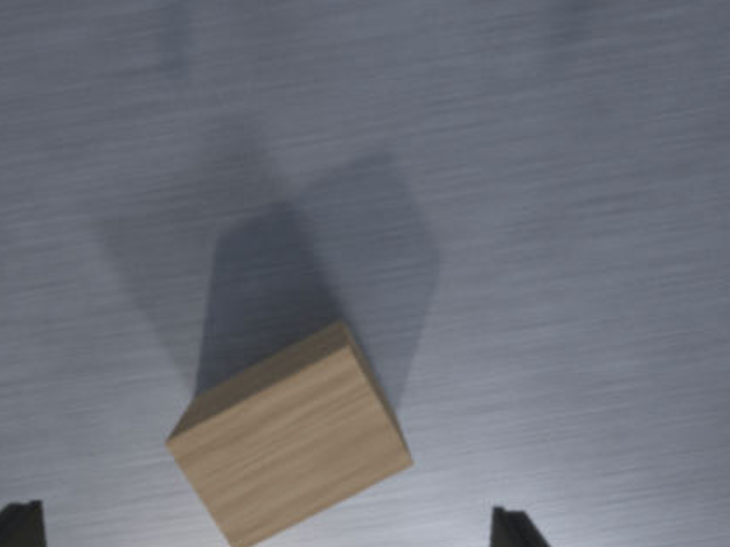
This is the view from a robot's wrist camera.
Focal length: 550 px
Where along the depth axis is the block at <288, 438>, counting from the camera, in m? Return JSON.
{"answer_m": 0.119}

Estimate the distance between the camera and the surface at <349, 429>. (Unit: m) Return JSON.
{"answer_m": 0.119}

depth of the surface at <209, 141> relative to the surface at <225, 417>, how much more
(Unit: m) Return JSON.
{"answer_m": 0.020}

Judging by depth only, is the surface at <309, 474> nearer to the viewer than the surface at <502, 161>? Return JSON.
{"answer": true}

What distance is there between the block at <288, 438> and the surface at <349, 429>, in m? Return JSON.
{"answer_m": 0.014}

